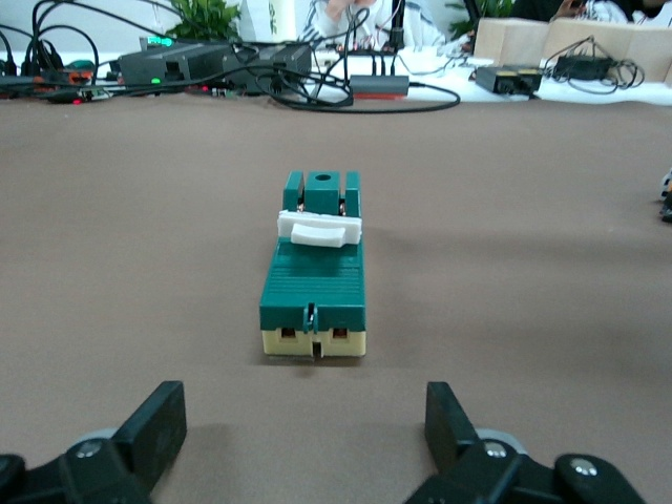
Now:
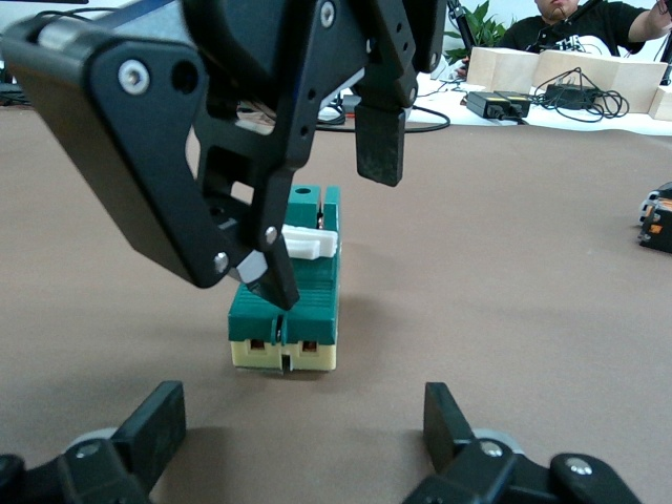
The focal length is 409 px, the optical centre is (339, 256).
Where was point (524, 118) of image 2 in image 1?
[535, 92]
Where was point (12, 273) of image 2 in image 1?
[39, 268]
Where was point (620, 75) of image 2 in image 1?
[634, 42]
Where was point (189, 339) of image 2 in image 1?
[219, 329]
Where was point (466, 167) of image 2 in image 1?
[480, 146]
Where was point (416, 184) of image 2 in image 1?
[430, 165]
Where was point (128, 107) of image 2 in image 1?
moved
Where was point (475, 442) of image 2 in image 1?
on the gripper
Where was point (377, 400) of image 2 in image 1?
[409, 384]
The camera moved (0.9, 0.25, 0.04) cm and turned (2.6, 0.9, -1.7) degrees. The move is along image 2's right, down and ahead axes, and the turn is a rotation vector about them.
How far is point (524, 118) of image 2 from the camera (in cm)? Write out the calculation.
Match in image 1: (535, 92)
Lens distortion: small
Without the rotation = (535, 92) rotated by (-2.6, -0.9, 1.7) degrees = (528, 120)
Disparity in x = 528 - 524 = 4 px, too small to triangulate
Depth by eye ≈ 68.5 cm
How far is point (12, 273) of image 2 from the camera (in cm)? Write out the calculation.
Match in image 1: (39, 268)
Lens distortion: small
Without the rotation = (39, 268) rotated by (-2.6, -0.9, 1.7) degrees = (28, 278)
Disparity in x = 28 - 12 = 16 px
Pixels from centre = 28 - 339 = -311 px
Depth = (focal length · move right - pixels from centre · move ahead) / disparity = (409 · 0.9 - (-311) · 0.04) / 16 = (368.1 - (-12.44)) / 16 = 380.54 / 16 = 23.8 cm
